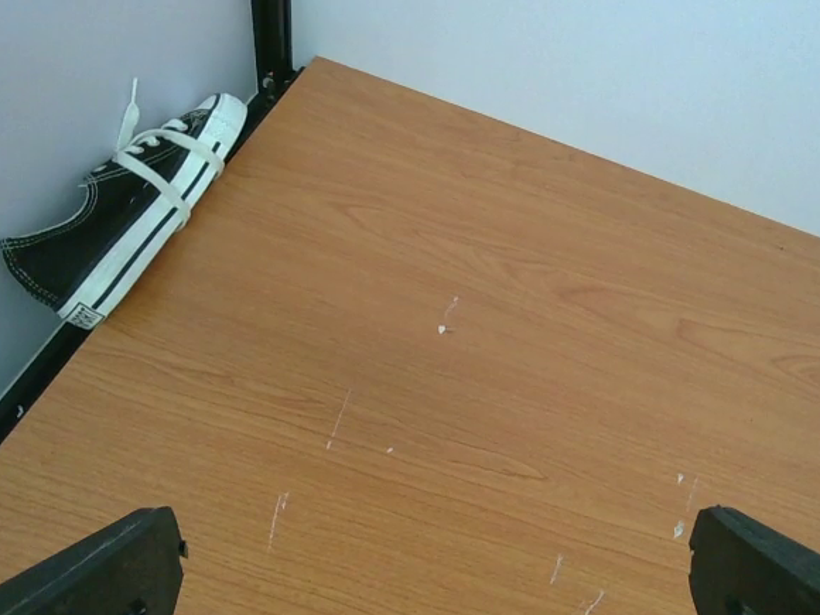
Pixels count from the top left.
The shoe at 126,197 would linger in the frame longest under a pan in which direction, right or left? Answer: left
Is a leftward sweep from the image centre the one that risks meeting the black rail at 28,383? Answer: yes
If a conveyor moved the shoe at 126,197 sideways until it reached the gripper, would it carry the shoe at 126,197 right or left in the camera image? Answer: right
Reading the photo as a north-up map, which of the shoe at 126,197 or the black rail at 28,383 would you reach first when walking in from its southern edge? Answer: the black rail
